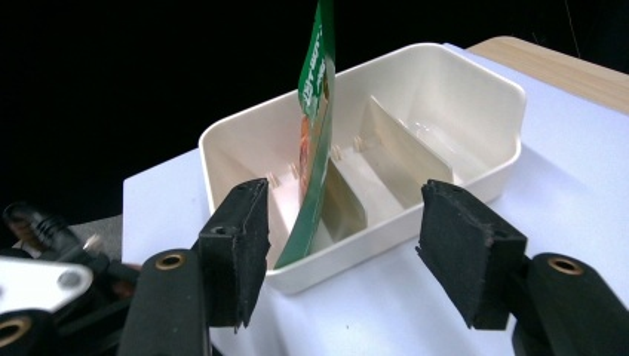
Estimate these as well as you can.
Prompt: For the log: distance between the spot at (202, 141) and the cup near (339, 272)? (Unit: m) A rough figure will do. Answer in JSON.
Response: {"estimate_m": null}

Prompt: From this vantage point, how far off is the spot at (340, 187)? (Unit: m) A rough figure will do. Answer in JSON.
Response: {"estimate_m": 0.26}

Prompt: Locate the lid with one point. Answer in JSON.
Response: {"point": null}

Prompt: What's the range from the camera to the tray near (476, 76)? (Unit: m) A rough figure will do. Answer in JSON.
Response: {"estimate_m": 0.26}

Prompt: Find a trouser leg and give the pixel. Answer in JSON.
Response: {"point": null}

